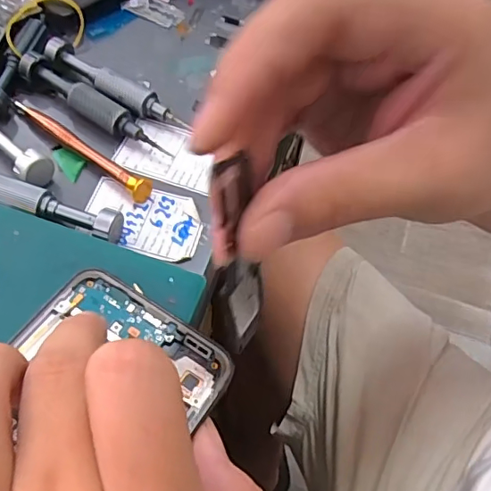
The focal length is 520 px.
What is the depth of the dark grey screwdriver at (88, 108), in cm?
28.8
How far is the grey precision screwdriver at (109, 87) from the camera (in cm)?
29.8
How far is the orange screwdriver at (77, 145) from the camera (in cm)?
28.0
